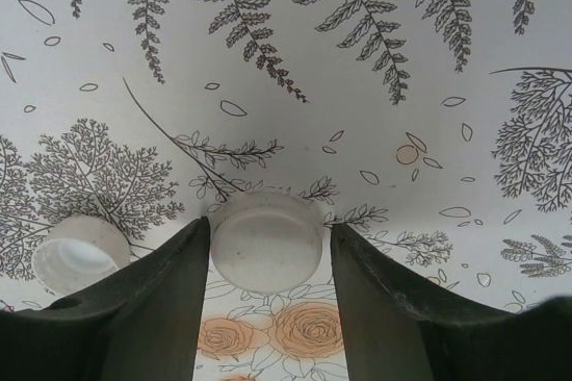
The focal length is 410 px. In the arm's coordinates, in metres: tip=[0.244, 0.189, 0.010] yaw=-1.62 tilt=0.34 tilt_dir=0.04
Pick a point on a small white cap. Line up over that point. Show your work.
Small white cap: at (83, 249)
Going straight down, the gripper lands at: (269, 230)
Error right in the image ≈ -0.069 m
Error up in the image ≈ -0.006 m
Image right, in the arm's axes = (cos(yaw), sin(yaw)) = (cos(-1.62), sin(-1.62)) = (-0.049, -0.999)
Image up, in the arm's axes = (-sin(yaw), cos(yaw)) = (0.999, -0.049)
Move = error right × image right + error up × image up = -0.069 × (-0.049, -0.999) + (-0.006) × (0.999, -0.049) = (-0.003, 0.069) m
Goal = tip + move = (0.244, 0.189) + (-0.003, 0.069) = (0.241, 0.258) m
Length of the move = √((-0.003)² + 0.069²) = 0.069 m
Lined up to begin with (within 0.02 m)? 0.069 ≥ 0.02, so no
